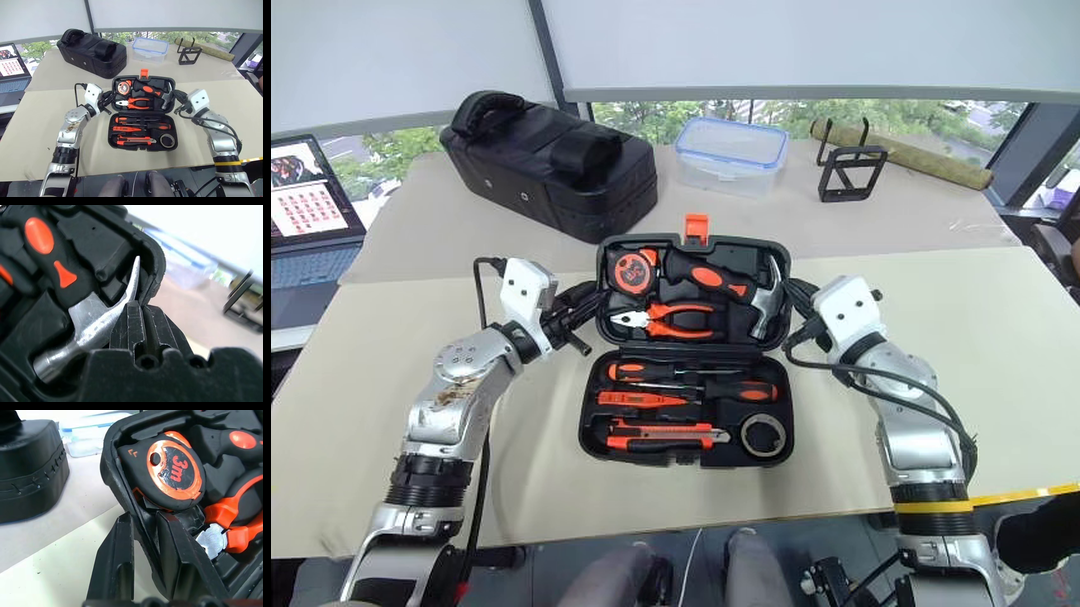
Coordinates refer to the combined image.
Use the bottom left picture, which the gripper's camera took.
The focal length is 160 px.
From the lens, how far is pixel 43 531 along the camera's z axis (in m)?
0.205

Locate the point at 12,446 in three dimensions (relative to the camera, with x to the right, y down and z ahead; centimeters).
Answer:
(-12.8, -6.8, 17.5)

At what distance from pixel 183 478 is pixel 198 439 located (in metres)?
0.051

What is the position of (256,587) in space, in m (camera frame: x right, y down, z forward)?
(0.088, 0.055, 0.113)

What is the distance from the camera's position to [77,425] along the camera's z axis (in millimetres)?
357

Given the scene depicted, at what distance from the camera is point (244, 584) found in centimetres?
11.1

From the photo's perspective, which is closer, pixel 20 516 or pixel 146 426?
pixel 146 426

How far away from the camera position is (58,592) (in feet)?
0.464

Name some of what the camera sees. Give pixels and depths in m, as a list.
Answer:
- tape measure (174,471): 0.106 m

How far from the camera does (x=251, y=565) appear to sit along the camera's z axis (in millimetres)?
117

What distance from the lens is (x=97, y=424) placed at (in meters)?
0.367

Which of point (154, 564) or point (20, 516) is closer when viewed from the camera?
point (154, 564)

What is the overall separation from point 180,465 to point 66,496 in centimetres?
20.9

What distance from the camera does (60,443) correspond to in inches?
11.40

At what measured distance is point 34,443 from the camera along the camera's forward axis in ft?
0.629

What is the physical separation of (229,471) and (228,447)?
2.1 centimetres

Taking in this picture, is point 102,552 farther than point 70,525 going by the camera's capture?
No

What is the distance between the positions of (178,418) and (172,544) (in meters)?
0.109
